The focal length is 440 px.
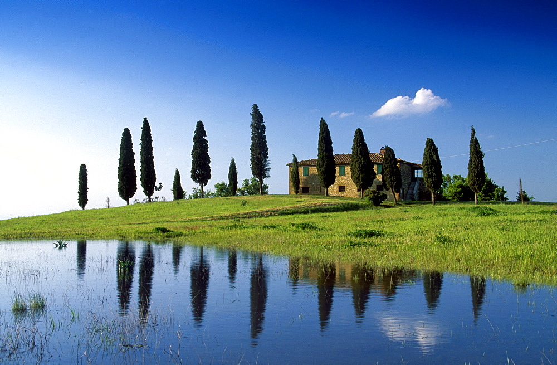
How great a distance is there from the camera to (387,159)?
195 ft

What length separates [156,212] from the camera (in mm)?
51438

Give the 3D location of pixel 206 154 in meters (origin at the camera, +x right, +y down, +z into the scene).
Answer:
(-11.66, -4.63, 72.12)

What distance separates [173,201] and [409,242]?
48.6 m

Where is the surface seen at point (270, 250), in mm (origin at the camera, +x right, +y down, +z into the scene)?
(-345, 2904, 18922)

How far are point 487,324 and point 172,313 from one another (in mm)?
6062

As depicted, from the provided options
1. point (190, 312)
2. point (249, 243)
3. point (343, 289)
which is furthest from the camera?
point (249, 243)

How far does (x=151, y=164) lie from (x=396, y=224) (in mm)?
46058

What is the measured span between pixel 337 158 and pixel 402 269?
60239 mm

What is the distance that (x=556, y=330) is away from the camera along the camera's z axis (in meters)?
7.58

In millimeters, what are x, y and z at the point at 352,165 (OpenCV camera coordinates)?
(10134, -2353, 60344)

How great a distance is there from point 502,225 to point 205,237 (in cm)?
1602

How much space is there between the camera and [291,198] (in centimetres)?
5859

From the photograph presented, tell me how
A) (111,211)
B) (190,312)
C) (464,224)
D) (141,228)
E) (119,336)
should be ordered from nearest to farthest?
(119,336) < (190,312) < (464,224) < (141,228) < (111,211)

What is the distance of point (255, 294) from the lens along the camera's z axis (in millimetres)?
10875

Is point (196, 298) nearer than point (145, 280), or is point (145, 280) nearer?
point (196, 298)

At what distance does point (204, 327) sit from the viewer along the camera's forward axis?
8109 millimetres

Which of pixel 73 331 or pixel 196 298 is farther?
pixel 196 298

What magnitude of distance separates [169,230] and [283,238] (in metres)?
9.98

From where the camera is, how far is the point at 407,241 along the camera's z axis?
19000 millimetres

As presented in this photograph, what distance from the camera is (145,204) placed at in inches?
2405

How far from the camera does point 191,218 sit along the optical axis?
143 feet

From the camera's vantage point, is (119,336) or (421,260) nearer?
(119,336)
